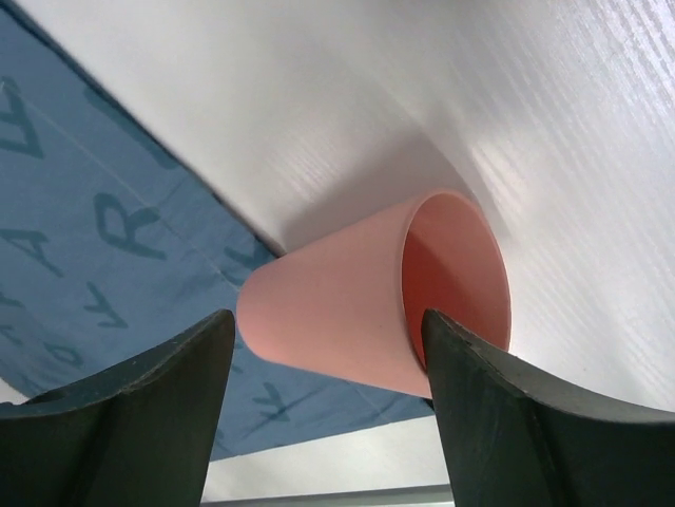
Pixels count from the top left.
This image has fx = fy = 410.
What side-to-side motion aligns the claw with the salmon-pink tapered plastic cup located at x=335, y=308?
The TCP must translate sideways to align with the salmon-pink tapered plastic cup, by 0.3 cm to the right.
